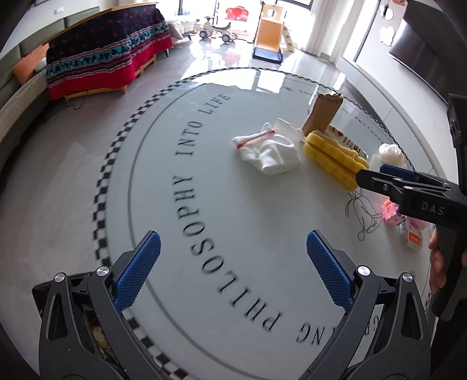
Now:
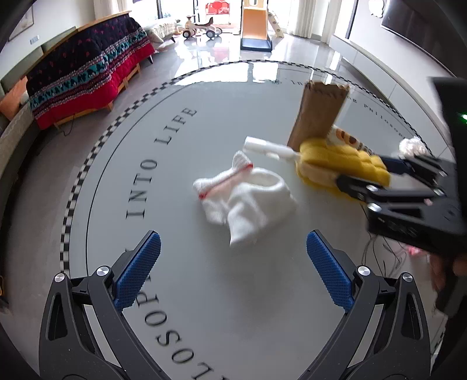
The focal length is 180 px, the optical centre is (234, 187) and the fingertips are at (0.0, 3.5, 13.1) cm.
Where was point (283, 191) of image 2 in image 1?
[293, 149]
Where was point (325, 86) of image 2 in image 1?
[331, 97]
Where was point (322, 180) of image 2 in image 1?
[319, 159]
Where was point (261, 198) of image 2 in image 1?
[281, 149]
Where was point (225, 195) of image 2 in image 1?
[257, 146]
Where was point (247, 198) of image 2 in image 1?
[273, 146]
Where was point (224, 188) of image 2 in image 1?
[255, 142]
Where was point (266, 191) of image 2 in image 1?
[284, 146]
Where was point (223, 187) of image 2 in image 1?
[255, 141]
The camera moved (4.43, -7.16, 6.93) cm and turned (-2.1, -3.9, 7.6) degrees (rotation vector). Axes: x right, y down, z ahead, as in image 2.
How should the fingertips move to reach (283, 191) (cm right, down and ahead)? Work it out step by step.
Same point in image 1: (293, 149)
Lens distortion: small
With the camera's turn undone = (293, 149) rotated by (2.1, 3.9, -7.6) degrees = (301, 132)
Shift in y = 132 − 191 = -59 px
Pixels from centre = 132 − 187 = -55 px
Depth = (focal length × move down − pixels from centre × move ahead) ÷ shift = (180 × (-7.16) − (-55) × 6.93) ÷ (-59) = (-1288.8 − (-381.15)) ÷ (-59) = -907.65 ÷ (-59) = 15.4 cm
Right of the camera = (x − centre x) × depth ÷ focal length = (283 − 234) × 15.4 ÷ 180 = 4.2 cm
Down from the camera = (y − centre y) × depth ÷ focal length = (191 − 187) × 15.4 ÷ 180 = 0.3 cm
Offset = (right, down, depth) − fingertips = (4.2, 0.3, 15.4) − (0.0, 3.5, 13.1) = (4.2, -3.2, 2.3) cm
Is that point where the fingertips would close? no
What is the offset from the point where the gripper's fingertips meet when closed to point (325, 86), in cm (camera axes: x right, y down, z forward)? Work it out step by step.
Same point in image 1: (331, 97)
Lens distortion: too large to triangulate
Depth ≈ 12.8 cm
Right of the camera ≈ 8.1 cm
Down from the camera ≈ -9.0 cm
Offset = (right, down, depth) − fingertips = (8.1, -9.0, 12.8) − (0.0, 3.5, 13.1) = (8.1, -12.5, -0.3) cm
Is that point where the fingertips would close? no
